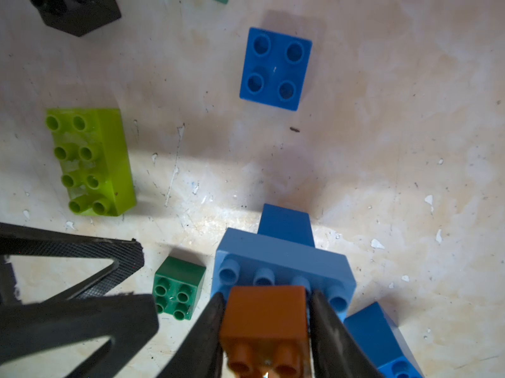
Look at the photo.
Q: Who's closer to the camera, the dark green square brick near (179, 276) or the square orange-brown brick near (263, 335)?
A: The square orange-brown brick.
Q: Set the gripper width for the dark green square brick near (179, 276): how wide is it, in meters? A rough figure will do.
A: 0.03m.
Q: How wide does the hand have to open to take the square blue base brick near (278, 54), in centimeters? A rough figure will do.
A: 3cm.
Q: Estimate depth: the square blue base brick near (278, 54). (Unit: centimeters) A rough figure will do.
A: 11cm.
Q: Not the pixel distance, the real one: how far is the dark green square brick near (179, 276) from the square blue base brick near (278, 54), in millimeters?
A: 149mm.
